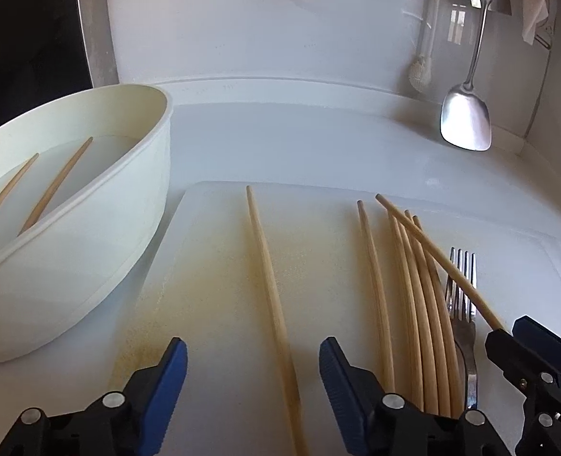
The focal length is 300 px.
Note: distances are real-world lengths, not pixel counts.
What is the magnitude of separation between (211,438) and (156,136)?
0.145 meters

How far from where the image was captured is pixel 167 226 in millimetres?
191

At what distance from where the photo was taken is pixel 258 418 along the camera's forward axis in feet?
0.329

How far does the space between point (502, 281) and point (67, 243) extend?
26.1 cm

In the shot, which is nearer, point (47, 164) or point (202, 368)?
point (202, 368)

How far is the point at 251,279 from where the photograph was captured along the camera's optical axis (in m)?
0.155

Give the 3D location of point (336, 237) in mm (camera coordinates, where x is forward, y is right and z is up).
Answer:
(184, 35, -5)

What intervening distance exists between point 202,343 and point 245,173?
0.160m

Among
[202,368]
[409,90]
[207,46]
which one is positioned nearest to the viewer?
[202,368]

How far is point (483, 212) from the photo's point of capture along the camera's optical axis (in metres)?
0.246

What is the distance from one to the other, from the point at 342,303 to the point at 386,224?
0.256ft

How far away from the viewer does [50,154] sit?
247 millimetres

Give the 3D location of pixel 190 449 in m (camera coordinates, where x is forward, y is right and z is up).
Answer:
(0.088, -0.034, -0.086)

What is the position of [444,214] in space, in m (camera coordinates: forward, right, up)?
(0.217, 0.136, 0.015)

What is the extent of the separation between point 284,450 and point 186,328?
0.240ft

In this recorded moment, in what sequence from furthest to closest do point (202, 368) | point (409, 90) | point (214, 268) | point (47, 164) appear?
point (409, 90) > point (47, 164) > point (214, 268) > point (202, 368)

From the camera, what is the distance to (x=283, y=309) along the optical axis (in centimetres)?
14.2

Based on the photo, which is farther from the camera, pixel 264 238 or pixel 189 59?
pixel 189 59

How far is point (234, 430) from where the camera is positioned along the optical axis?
0.314ft

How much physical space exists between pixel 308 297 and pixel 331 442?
0.243 ft

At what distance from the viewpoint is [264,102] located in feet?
1.367

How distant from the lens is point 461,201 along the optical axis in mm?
254

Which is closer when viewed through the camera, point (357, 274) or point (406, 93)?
point (357, 274)
